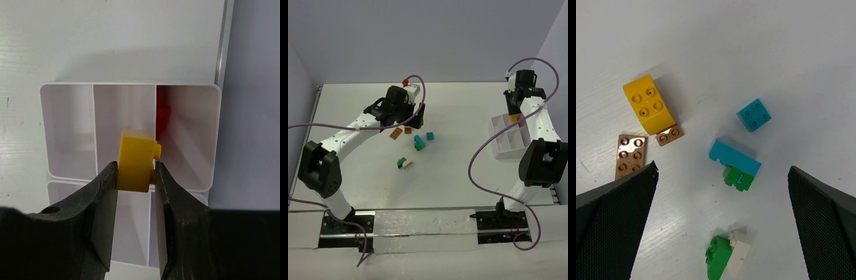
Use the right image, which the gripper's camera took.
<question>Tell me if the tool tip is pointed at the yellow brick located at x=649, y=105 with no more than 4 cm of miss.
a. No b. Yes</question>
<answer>a</answer>
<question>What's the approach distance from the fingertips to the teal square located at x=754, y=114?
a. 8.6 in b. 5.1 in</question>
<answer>b</answer>
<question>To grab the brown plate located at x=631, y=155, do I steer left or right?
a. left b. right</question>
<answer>a</answer>
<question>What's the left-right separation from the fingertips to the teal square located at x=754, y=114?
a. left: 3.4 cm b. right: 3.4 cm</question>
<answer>b</answer>
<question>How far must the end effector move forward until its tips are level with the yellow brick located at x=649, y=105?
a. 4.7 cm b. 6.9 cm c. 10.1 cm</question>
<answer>c</answer>
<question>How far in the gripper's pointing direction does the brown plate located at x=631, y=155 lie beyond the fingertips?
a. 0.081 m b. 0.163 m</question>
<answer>a</answer>
